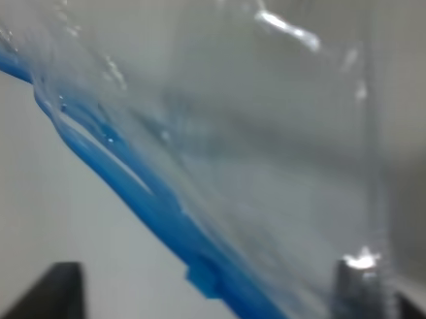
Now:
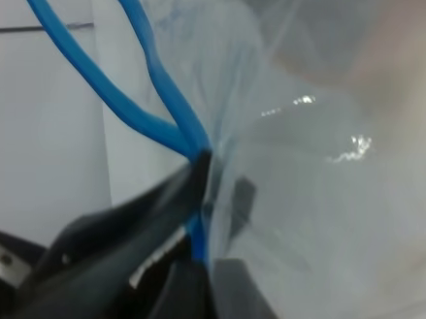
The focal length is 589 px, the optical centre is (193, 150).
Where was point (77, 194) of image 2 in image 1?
out of view
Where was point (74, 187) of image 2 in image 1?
out of view
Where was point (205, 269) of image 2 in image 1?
on the gripper
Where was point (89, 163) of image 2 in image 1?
out of view
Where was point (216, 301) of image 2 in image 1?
on the gripper
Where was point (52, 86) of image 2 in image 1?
out of view
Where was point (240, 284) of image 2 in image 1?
on the gripper
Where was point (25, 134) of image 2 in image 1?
out of view
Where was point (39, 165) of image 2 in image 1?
out of view
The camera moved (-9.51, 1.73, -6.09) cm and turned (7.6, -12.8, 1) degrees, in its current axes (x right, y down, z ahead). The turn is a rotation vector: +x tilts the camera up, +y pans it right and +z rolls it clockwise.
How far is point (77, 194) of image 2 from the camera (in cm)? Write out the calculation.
Same point in image 1: out of view, so can't triangulate
Estimated depth ≈ 93.5 cm
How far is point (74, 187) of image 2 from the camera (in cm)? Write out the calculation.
Same point in image 1: out of view, so can't triangulate
Estimated depth ≈ 93.2 cm
